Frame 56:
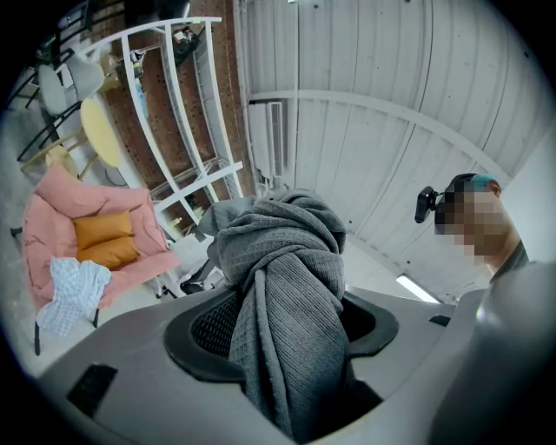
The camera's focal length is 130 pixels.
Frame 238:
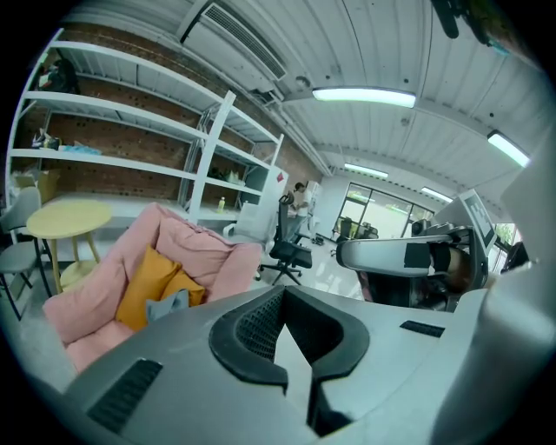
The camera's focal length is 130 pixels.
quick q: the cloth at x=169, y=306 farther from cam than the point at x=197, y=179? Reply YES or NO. NO.
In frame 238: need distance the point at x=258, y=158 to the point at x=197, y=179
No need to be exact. Around 165 cm.
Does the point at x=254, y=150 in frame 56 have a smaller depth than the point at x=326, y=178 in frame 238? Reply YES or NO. YES.
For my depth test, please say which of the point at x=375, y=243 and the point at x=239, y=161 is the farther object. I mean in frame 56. The point at x=239, y=161.
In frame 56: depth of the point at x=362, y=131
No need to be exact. Around 127 cm.
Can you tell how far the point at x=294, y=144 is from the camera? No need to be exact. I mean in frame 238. Around 332 cm.
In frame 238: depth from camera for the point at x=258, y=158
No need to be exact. Around 257 cm.
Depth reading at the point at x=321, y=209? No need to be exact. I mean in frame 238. Around 538 cm.
